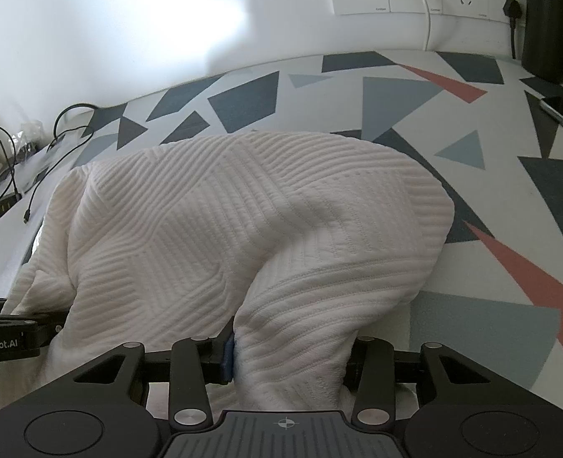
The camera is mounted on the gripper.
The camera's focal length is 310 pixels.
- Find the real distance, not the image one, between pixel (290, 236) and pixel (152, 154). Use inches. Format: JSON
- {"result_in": 4.5}
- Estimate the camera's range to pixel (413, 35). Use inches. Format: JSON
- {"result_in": 15.5}
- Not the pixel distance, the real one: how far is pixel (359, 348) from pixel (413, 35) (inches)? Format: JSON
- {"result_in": 19.5}
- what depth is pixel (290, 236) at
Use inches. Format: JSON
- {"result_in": 4.8}
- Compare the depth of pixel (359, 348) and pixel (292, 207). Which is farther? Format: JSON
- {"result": "pixel (292, 207)"}
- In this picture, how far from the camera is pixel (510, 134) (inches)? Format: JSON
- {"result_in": 9.7}
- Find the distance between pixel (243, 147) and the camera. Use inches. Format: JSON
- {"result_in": 6.3}
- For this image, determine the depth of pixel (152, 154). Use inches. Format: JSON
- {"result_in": 7.1}
